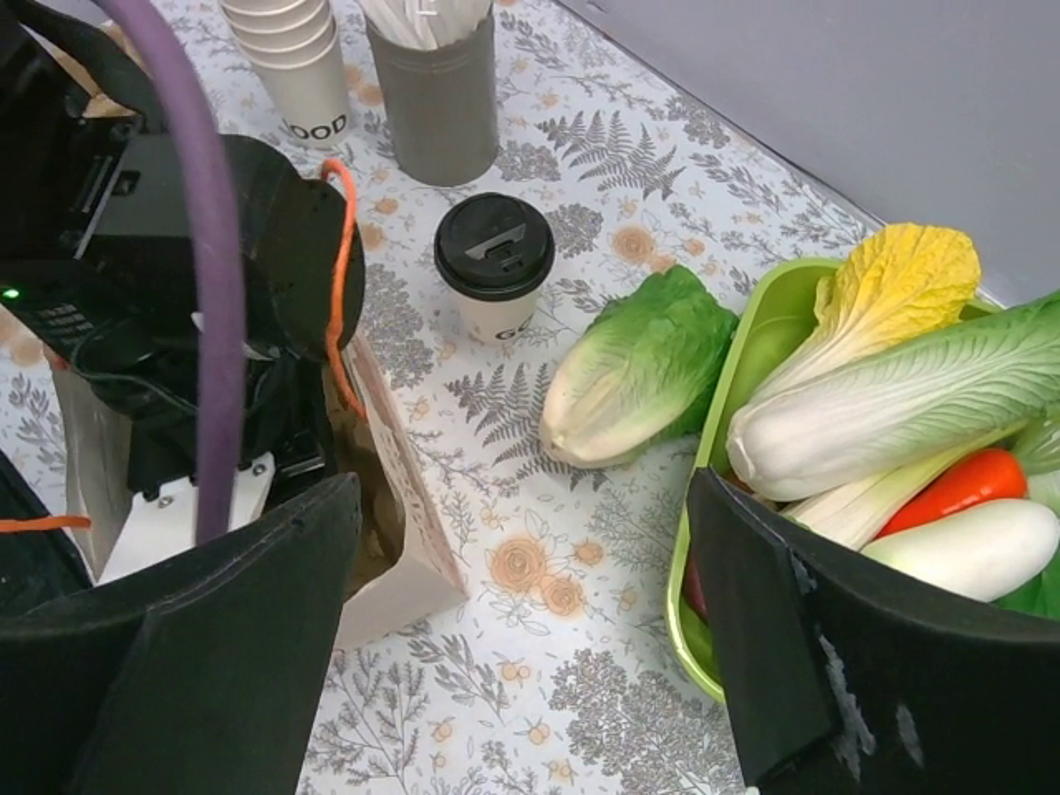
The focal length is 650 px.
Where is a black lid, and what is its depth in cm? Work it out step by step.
Position in the image: (494, 247)
Edge pixels: (434, 247), (554, 247)
Span in the image = 554 - 434 = 120 px
True span ~ 8.7 cm
Distance = focal length * true span / span in the image = 650 * 8.7 / 120 = 47.1 cm
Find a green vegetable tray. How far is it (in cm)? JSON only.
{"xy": [779, 318], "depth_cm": 57.0}
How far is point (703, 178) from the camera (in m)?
0.646
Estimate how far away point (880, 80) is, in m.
0.555
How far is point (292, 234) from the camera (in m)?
0.185
